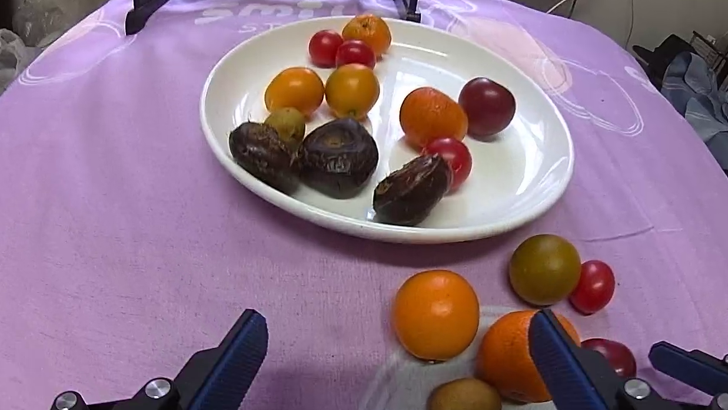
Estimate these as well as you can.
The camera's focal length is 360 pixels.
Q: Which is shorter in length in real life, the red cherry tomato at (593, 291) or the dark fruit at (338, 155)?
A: the red cherry tomato
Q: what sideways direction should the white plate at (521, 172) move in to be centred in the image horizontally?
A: left
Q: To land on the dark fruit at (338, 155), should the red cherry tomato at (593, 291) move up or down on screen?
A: up
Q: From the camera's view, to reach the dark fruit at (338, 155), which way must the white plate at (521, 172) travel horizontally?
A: left
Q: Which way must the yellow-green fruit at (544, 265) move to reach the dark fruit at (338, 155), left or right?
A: left
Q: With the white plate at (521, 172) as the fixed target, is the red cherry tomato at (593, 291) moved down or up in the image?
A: up
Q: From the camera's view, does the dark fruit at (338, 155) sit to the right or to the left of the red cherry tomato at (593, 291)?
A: left
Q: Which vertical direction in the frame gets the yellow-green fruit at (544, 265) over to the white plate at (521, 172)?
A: up
